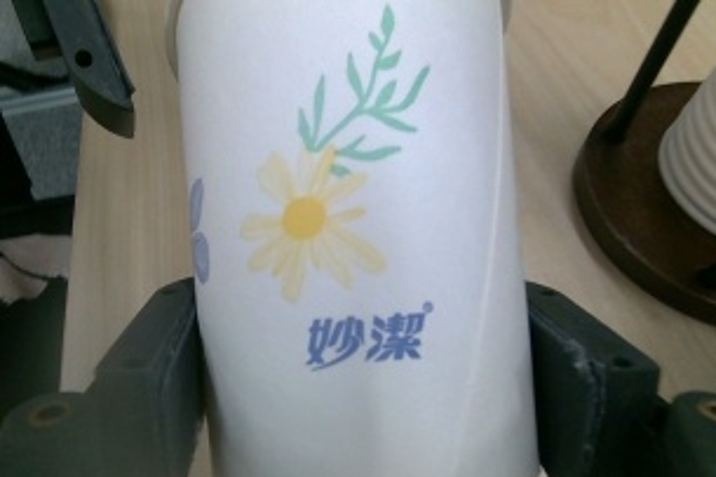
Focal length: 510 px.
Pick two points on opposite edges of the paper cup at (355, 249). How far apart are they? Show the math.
True size ≈ 4.3 cm
Opposite edges: (194, 263), (515, 236)
Size in the image = √((515 − 194)² + (263 − 236)²) = 322 px
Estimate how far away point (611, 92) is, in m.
0.220
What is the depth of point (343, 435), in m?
0.061
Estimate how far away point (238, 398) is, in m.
0.067
